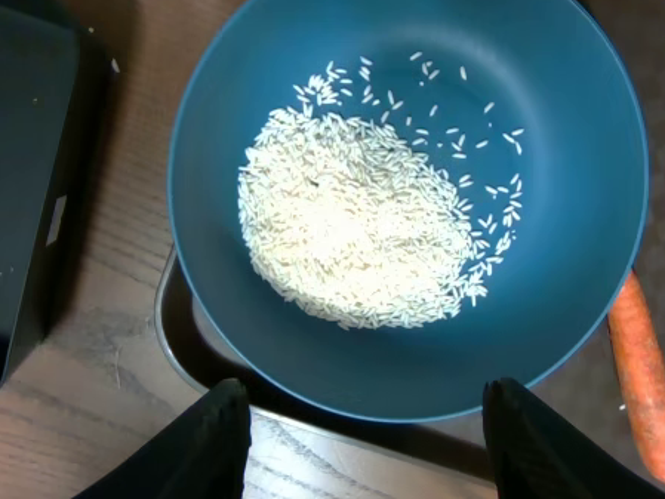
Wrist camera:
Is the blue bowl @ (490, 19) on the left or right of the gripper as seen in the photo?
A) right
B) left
A) right
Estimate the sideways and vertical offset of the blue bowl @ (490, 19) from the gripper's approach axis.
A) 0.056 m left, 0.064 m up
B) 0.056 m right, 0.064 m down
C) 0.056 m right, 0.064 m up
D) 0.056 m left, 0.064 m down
C) 0.056 m right, 0.064 m up
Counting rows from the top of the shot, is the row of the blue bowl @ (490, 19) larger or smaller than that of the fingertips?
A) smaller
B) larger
A) smaller
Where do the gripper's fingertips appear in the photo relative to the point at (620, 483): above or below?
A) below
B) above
B) above
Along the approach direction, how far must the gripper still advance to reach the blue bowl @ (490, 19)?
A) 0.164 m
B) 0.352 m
A) 0.164 m
